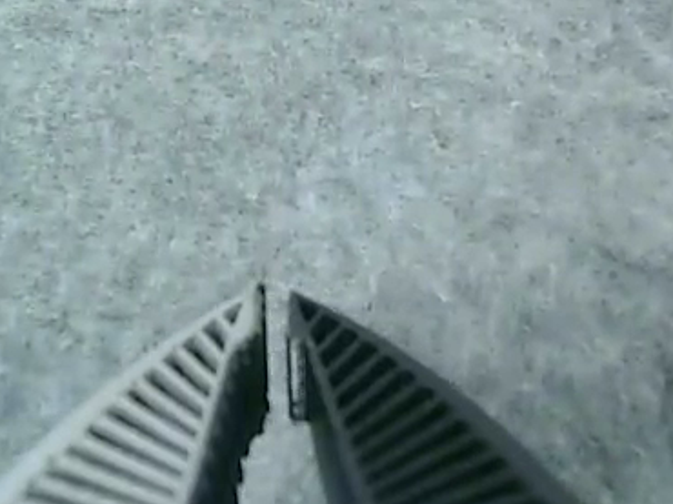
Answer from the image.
The spot at (537,53) is at a depth of 21.4 cm.
Measured from the camera, the spot at (370,70) is 20.8 cm away.
Measured from the camera, the spot at (140,202) is 19.4 cm away.
The distance from the camera to the spot at (130,293) is 18.8 cm.
Seen from the camera, the spot at (421,228) lies at a depth of 19.7 cm.
The spot at (353,62) sits 20.8 cm from the camera.
